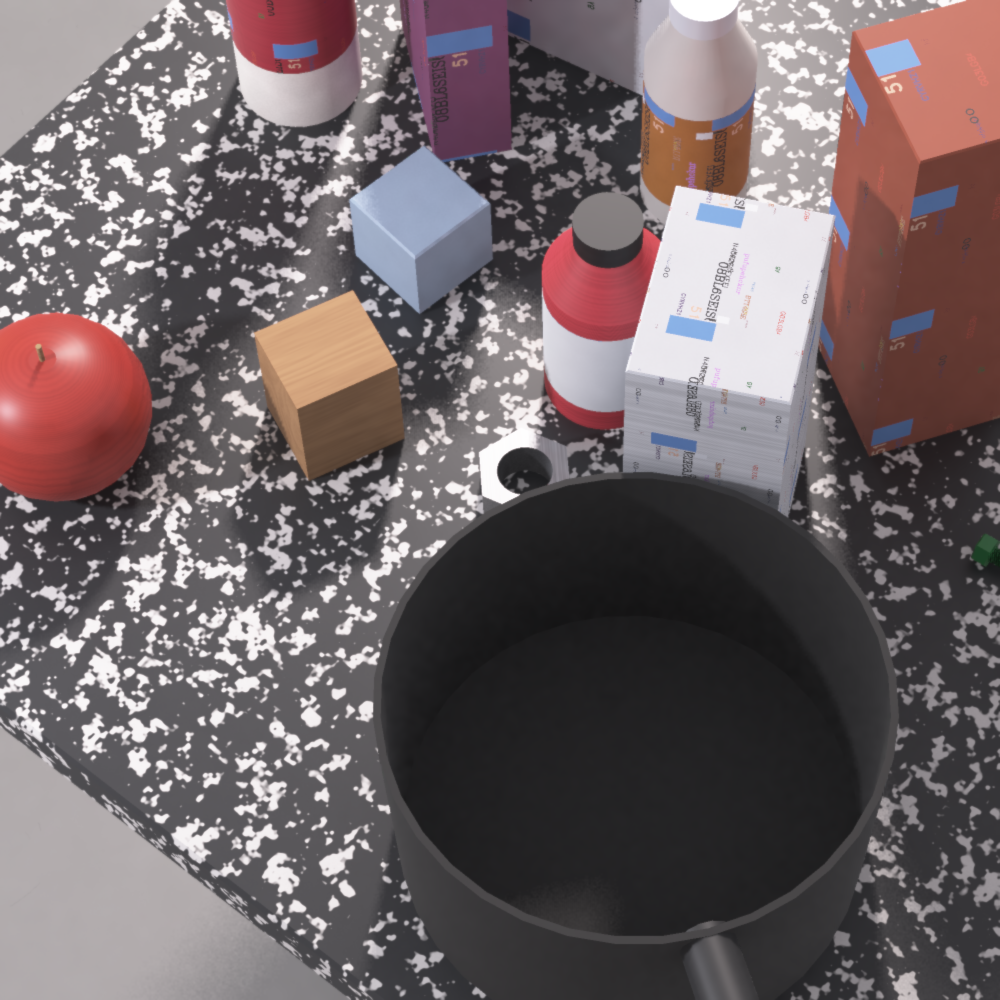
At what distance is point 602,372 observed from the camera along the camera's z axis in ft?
4.000

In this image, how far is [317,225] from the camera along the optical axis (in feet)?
4.334

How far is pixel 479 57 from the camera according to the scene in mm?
1276

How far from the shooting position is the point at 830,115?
134.7 centimetres

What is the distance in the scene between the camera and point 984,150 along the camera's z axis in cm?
107.0

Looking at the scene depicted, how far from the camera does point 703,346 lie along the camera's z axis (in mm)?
1073

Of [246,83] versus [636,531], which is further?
[246,83]

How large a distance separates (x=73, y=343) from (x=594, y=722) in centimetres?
27.6

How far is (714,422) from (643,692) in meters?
0.155

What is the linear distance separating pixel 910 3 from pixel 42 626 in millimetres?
528

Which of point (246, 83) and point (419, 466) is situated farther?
point (246, 83)

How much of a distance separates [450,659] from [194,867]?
0.454 ft

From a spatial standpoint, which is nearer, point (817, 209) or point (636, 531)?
point (636, 531)

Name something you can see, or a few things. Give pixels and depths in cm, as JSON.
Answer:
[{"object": "cube", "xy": [422, 229], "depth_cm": 126.2}, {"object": "bottle", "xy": [697, 103], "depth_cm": 123.2}]

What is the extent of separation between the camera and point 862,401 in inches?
48.56

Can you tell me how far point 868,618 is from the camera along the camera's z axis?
1.079m

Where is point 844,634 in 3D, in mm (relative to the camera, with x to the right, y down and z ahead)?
(137, 54, 1114)

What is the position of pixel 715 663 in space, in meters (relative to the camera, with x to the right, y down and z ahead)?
(0.092, 0.070, 1.194)
